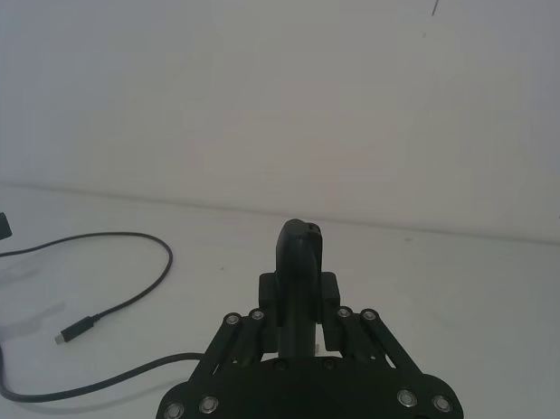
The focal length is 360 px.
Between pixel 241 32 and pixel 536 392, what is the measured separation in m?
0.513

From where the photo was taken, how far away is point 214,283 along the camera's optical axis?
0.440 m

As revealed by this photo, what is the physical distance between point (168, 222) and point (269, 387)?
48.6cm

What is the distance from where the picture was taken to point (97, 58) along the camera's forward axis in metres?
0.535

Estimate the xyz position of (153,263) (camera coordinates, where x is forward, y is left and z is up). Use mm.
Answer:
(476, 169, -72)

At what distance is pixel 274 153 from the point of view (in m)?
0.544

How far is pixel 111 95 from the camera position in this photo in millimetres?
559

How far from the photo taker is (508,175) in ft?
1.574

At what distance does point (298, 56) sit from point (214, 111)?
149 mm

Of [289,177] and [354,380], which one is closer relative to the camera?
[354,380]

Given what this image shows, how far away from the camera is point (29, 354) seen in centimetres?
36.0

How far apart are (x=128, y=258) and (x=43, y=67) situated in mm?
348

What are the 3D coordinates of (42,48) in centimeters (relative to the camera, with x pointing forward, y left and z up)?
(54.8, 36.8, 25.0)

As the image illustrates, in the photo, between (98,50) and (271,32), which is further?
(98,50)

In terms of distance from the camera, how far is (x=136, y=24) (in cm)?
49.8

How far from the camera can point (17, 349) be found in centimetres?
36.5

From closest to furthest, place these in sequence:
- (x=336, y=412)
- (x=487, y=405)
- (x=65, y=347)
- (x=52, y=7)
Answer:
(x=336, y=412) → (x=487, y=405) → (x=65, y=347) → (x=52, y=7)

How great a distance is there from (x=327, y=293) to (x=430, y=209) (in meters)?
0.424

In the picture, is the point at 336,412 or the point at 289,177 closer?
the point at 336,412

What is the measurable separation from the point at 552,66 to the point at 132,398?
0.571 metres

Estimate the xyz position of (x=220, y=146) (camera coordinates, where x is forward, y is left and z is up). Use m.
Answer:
(0.558, 0.093, 0.098)

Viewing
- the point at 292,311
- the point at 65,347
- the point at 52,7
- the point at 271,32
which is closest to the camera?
the point at 292,311

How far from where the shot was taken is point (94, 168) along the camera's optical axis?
0.634 m
